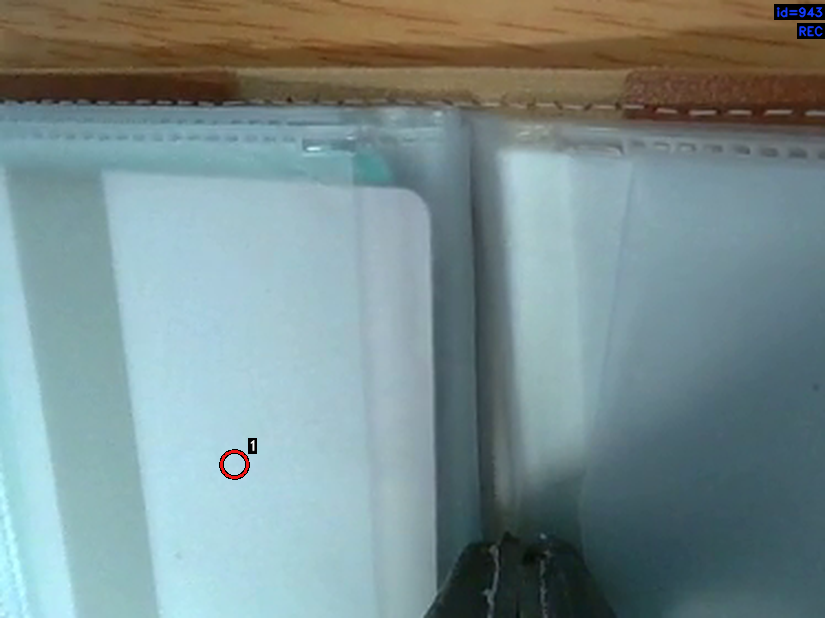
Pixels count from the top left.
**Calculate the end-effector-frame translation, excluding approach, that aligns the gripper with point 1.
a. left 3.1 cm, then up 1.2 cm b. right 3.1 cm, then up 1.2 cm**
a

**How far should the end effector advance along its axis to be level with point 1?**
0.5 cm

